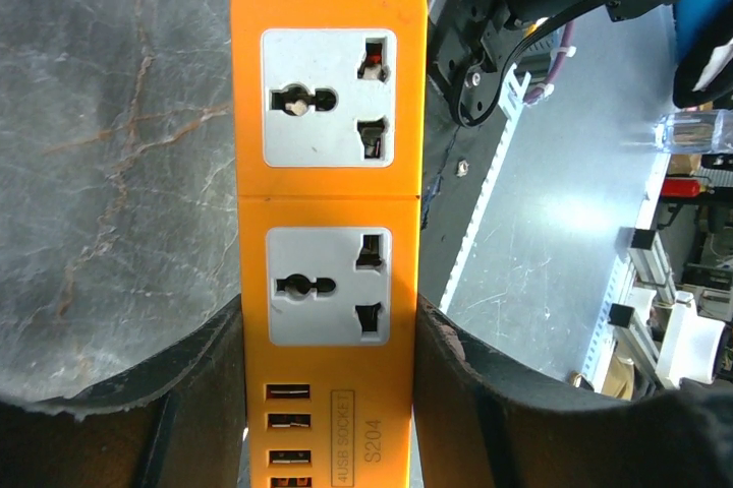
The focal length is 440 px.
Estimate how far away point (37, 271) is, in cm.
14.3
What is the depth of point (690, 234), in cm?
446.8
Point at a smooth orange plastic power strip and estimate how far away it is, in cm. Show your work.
Location: (356, 376)
Endpoints: (240, 244), (417, 244)
Size in pixels = 417 − 240 = 177 px
Real size ≈ 4.7 cm
Depth = focal length × real size ÷ size in pixels = 440 × 4.7 ÷ 177 = 11.7 cm
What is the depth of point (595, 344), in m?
0.562
